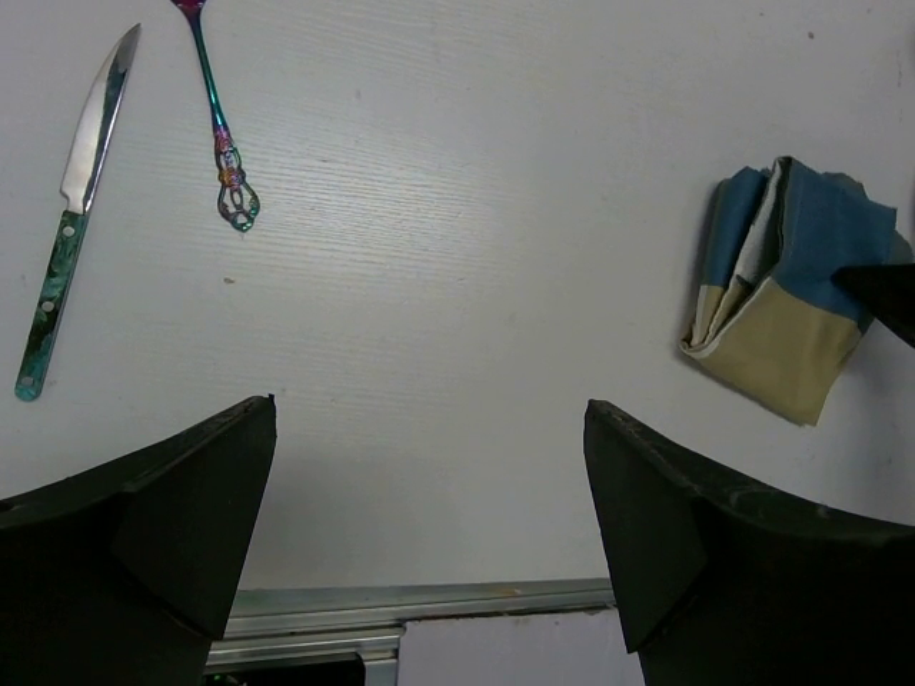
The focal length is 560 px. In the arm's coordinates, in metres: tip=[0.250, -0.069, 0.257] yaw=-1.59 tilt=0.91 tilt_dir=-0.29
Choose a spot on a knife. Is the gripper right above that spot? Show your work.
Knife: pixel (103, 103)
Spot straight below the gripper: (323, 365)
Error right in the image ≈ -0.132 m
Error up in the image ≈ 0.160 m
Image right, in the arm's axes = (cos(yaw), sin(yaw)) = (cos(-1.59), sin(-1.59)) = (-0.019, -1.000)
Image up, in the arm's axes = (-sin(yaw), cos(yaw)) = (1.000, -0.019)
Move = error right * image right + error up * image up = -0.132 * (-0.019, -1.000) + 0.160 * (1.000, -0.019) = (0.163, 0.129) m
Goal = tip + move = (0.250, -0.069) + (0.163, 0.129) = (0.413, 0.060) m
Distance to move = sqrt(0.163^2 + 0.129^2) = 0.208 m
Lined up (within 0.02 m)? 0.208 >= 0.02, so no
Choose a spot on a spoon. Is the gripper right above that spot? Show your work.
Spoon: pixel (239, 203)
Spot straight below the gripper: (323, 365)
Error right in the image ≈ -0.054 m
Error up in the image ≈ 0.106 m
Image right, in the arm's axes = (cos(yaw), sin(yaw)) = (cos(-1.59), sin(-1.59)) = (-0.019, -1.000)
Image up, in the arm's axes = (-sin(yaw), cos(yaw)) = (1.000, -0.019)
Move = error right * image right + error up * image up = -0.054 * (-0.019, -1.000) + 0.106 * (1.000, -0.019) = (0.107, 0.052) m
Goal = tip + move = (0.250, -0.069) + (0.107, 0.052) = (0.357, -0.017) m
Distance to move = sqrt(0.107^2 + 0.052^2) = 0.119 m
Lined up (within 0.02 m)? 0.119 >= 0.02, so no
